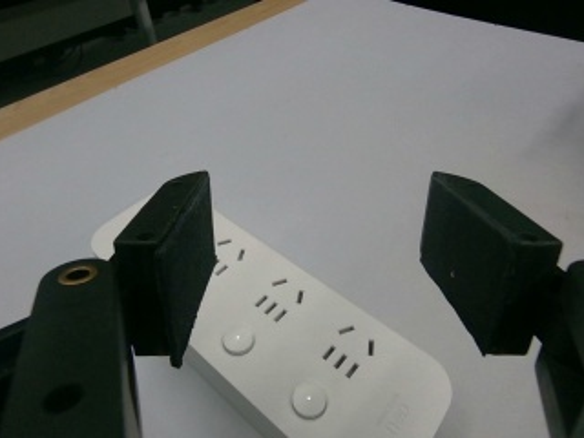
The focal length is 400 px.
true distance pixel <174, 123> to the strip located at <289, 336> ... 0.262 m
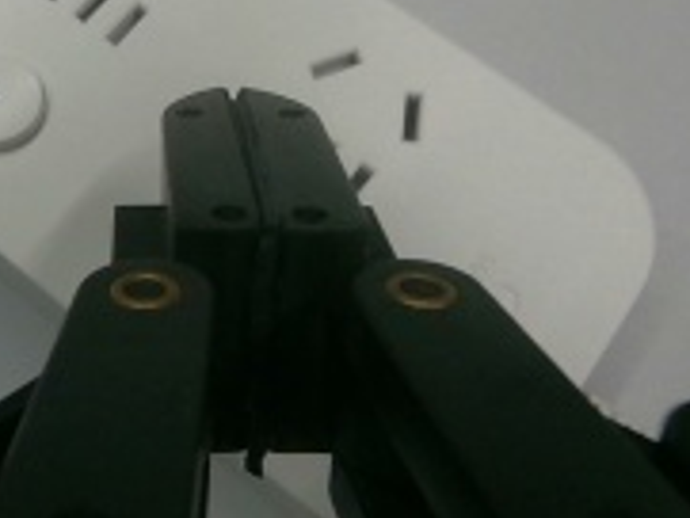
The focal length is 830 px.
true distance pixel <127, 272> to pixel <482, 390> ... 0.032 m
